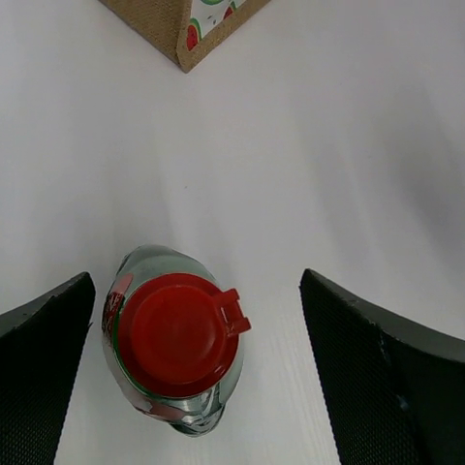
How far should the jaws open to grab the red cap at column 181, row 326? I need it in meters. Around 0.028 m, I'd say.
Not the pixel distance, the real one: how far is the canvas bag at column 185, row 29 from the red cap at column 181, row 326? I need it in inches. Just about 11.3 in.
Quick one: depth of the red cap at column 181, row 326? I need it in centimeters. The depth is 8.5 cm.
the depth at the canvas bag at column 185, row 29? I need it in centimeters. About 30.4 cm from the camera.
